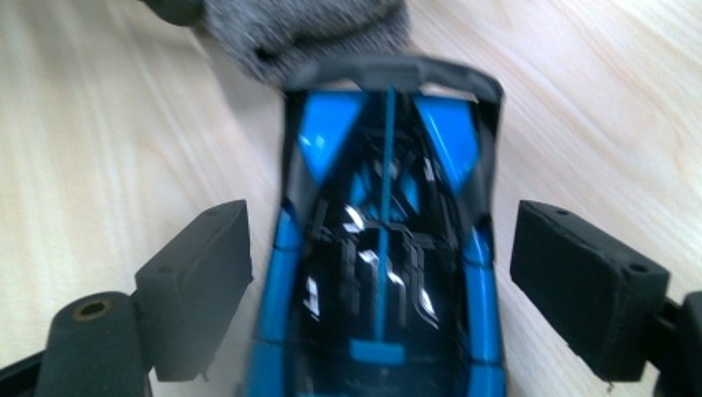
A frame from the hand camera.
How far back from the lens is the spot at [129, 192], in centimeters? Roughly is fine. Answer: 14 centimeters
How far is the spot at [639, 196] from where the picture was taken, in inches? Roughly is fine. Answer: 5 inches
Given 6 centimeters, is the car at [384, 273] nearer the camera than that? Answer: nope
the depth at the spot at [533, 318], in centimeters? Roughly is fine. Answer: 11 centimeters
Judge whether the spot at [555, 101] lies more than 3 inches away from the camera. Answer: yep
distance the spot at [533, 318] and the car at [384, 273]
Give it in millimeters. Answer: 64 millimeters
